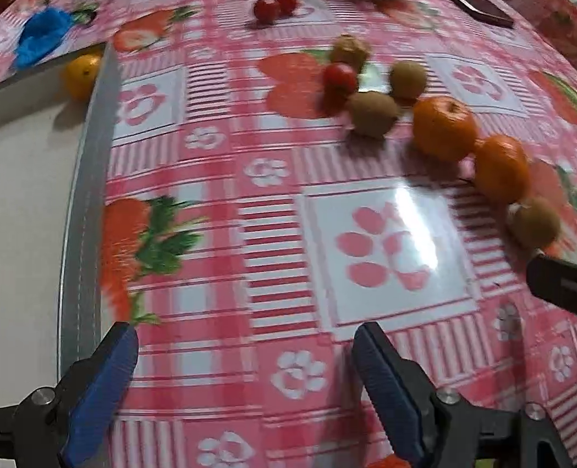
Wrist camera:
Query: How much farther than the spot at pixel <338, 337> is the spot at pixel <156, 42> from the camera?
Result: The gap is 109 mm.
Query: what is distance of the spot at pixel <308, 187> to the camera
Result: Approximately 157 mm.
Query: Work out how far the spot at pixel <168, 282> is from the camera's viewpoint.
Result: I'd say 131 mm.
Query: am i right that the spot at pixel <15, 217> is further from camera than the spot at pixel <221, 428>
Result: Yes
Query: Let me know the depth of the spot at pixel <42, 151>.
Result: Looks like 167 mm.
Query: Measure the straight-line distance from the spot at pixel <221, 428> to the spot at pixel <308, 187>.
Result: approx 110 mm
